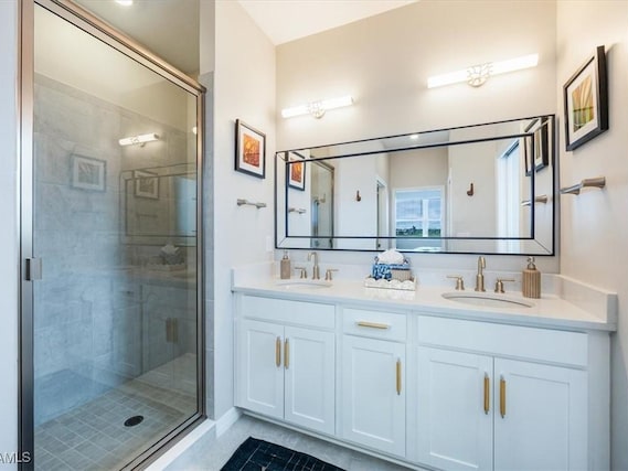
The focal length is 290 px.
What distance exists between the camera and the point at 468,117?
6.11 ft

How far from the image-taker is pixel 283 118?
2.37 metres

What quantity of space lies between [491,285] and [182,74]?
2163 millimetres

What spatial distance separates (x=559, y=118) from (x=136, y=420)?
3007mm

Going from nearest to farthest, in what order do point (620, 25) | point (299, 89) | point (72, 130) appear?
point (620, 25)
point (72, 130)
point (299, 89)

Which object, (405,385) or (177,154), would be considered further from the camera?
(177,154)

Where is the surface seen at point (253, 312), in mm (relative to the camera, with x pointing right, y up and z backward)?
(-377, -477, -1790)

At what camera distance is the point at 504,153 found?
179 centimetres

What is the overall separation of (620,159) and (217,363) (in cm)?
208

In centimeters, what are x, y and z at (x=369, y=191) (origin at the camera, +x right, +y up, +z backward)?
(40, 32, -211)

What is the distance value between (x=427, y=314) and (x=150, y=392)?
1911 millimetres

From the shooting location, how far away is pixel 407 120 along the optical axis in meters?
2.00

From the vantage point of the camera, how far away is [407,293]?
1.64 meters

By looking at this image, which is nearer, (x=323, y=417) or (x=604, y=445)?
(x=604, y=445)

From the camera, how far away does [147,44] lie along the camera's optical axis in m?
2.37

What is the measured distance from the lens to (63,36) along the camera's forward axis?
145 cm

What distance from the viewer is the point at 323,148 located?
2.23m

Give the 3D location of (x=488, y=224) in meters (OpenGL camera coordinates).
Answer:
(1.06, 0.07, -1.81)

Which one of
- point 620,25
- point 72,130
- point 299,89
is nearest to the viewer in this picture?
point 620,25

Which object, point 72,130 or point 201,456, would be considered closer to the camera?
point 201,456

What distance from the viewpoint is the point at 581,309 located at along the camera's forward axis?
1315mm

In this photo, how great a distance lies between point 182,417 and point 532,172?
251 cm

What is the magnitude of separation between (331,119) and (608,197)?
1648mm
